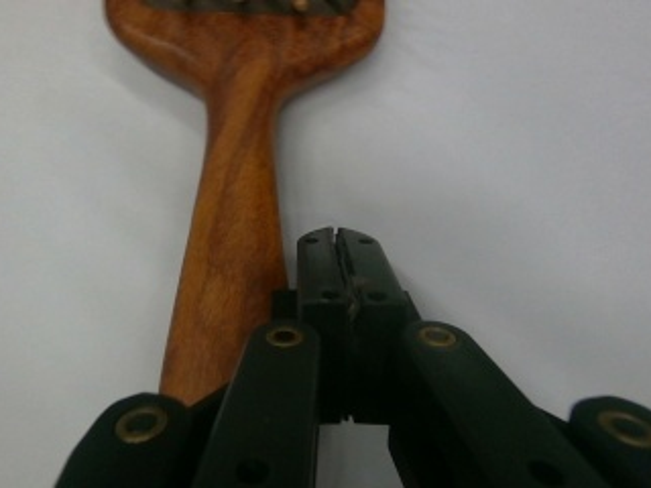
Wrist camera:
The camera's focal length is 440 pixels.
Prompt: I need to know which is nearer the camera, the spot at pixel column 125, row 356 or the spot at pixel column 416, row 454.
A: the spot at pixel column 416, row 454
B: the spot at pixel column 125, row 356
Response: A

Prompt: Please identify which of the spot at pixel column 94, row 161 and the brush handle seen at column 230, row 232 is nearest the camera.
A: the brush handle seen at column 230, row 232
B: the spot at pixel column 94, row 161
Response: A

Prompt: closer to camera: the spot at pixel column 558, row 31 or the spot at pixel column 163, row 216?
A: the spot at pixel column 163, row 216
B: the spot at pixel column 558, row 31
Response: A

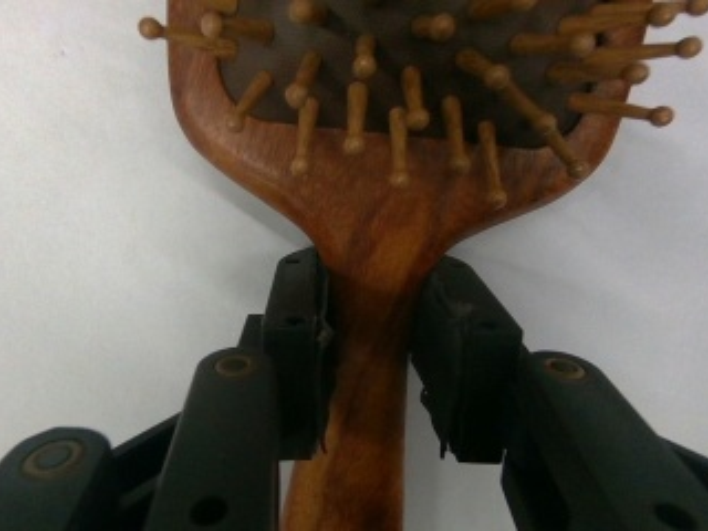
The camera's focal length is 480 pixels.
Prompt: I need to know which is nearer the camera, the spot at pixel column 308, row 105 or the spot at pixel column 622, row 231.
A: the spot at pixel column 308, row 105
B: the spot at pixel column 622, row 231
Response: A

Prompt: Please identify which of the spot at pixel column 306, row 390 and the spot at pixel column 259, row 465 is nearest the camera.
A: the spot at pixel column 259, row 465
B: the spot at pixel column 306, row 390
Response: A

Prompt: closer to camera: the hairbrush seen at column 386, row 167 or the spot at pixel column 144, row 394?
A: the spot at pixel column 144, row 394
B: the hairbrush seen at column 386, row 167
Response: B

